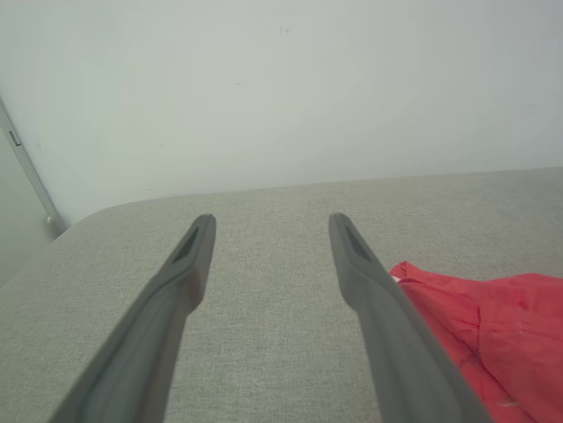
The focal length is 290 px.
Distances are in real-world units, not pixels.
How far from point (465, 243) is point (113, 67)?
0.746 metres

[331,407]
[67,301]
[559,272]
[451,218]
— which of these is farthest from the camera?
[451,218]

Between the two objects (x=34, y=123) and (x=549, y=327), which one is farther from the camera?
(x=34, y=123)

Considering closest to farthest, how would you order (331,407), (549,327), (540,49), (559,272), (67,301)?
(549,327) < (331,407) < (559,272) < (67,301) < (540,49)

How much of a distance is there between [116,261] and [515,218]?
0.504 m

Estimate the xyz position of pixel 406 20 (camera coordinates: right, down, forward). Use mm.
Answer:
(253, -387, 558)

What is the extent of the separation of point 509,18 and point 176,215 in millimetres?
754

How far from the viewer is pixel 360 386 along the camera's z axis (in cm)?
20.8

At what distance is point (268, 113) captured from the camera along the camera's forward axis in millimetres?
663

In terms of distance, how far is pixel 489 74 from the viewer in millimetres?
602

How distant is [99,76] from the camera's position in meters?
0.636

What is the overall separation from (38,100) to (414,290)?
0.879 m

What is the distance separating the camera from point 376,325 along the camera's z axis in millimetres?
70

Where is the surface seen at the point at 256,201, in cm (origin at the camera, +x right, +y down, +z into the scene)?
(-4.0, -1.8, 47.9)

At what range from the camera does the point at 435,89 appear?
621 mm

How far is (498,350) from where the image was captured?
16.5cm

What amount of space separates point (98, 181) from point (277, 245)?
65.9 cm

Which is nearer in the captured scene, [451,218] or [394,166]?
[451,218]

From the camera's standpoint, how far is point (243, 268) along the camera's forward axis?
1.066ft

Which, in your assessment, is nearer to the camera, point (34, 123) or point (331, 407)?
point (331, 407)

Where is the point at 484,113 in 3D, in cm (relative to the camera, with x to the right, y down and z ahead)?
(47.1, -22.8, 64.4)

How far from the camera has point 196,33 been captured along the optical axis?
23.03 inches

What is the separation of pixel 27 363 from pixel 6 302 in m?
0.131
